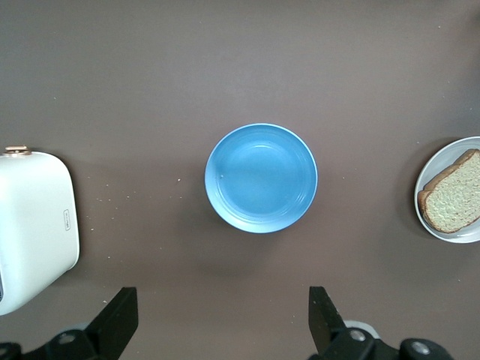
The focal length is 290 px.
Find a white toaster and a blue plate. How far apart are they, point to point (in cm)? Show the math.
White toaster: pixel (39, 226), depth ≈ 44.2 cm
Blue plate: pixel (260, 172), depth ≈ 53.1 cm
Offset in the image plane ≈ 35.6 cm
Depth offset = 53.1 − 44.2 = 8.9 cm
Straight-line distance = √(offset in the image plane² + depth offset²) = √(35.6² + 8.9²) = 36.7 cm
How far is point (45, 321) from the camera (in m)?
0.61
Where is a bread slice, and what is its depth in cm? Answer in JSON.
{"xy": [448, 200], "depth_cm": 52.2}
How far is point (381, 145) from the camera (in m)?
0.53
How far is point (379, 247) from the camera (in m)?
0.57
